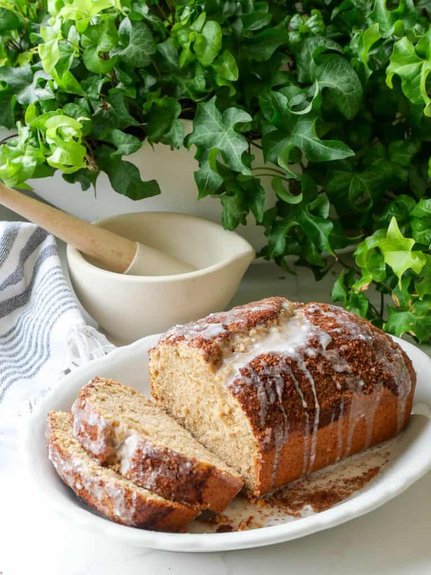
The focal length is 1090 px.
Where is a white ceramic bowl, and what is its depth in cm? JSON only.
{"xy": [162, 292], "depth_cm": 82.6}
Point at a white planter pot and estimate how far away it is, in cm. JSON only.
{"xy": [169, 184], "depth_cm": 90.4}
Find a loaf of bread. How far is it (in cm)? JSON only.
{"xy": [283, 387], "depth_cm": 67.4}
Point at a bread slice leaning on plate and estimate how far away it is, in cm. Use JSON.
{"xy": [150, 446], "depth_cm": 65.1}
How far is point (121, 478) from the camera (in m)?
0.65
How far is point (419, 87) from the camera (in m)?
0.75
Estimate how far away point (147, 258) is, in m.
0.86
